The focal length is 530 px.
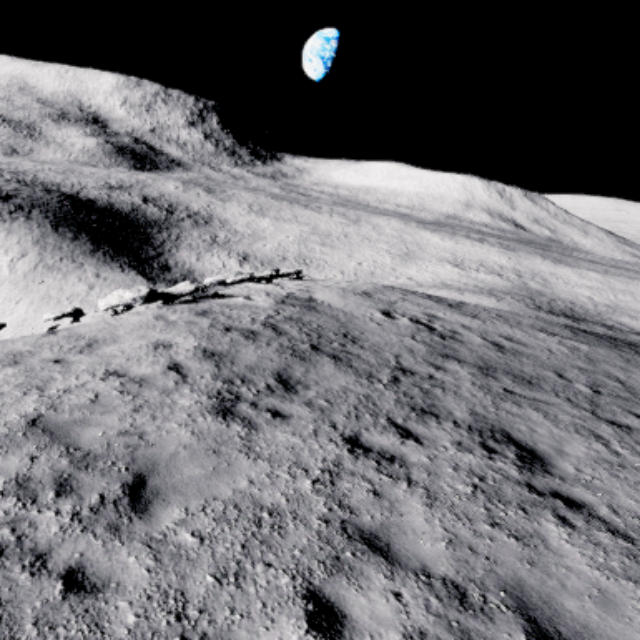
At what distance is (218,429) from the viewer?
7173 millimetres

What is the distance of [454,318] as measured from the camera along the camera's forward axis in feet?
59.1

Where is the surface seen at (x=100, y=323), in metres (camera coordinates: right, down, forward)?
(-5.25, 0.12, 12.63)

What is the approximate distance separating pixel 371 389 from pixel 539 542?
4361 mm

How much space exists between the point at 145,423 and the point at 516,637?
4.94 meters

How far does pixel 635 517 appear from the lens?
6.73 meters

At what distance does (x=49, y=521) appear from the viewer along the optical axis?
4811mm

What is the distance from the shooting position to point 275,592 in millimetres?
4413

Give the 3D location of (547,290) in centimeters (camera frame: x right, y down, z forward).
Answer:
(3416, -421, 8086)

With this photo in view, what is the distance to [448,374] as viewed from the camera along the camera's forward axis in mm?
11474

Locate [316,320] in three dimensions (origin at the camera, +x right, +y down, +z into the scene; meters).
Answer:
(-0.10, 0.05, 14.49)

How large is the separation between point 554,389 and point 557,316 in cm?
5051

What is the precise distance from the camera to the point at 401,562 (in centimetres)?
508

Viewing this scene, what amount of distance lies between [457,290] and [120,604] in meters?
68.8

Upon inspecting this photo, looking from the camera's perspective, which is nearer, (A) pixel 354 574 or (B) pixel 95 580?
(B) pixel 95 580

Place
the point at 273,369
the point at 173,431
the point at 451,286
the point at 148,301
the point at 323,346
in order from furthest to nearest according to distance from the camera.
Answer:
the point at 451,286 > the point at 148,301 > the point at 323,346 > the point at 273,369 > the point at 173,431

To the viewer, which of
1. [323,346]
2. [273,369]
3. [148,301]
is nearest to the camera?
[273,369]

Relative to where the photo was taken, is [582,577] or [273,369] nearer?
[582,577]

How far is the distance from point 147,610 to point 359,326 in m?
11.0

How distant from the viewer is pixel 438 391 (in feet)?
33.7

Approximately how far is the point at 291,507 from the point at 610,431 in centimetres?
691

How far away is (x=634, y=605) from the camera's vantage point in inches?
198

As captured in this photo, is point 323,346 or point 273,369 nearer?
point 273,369
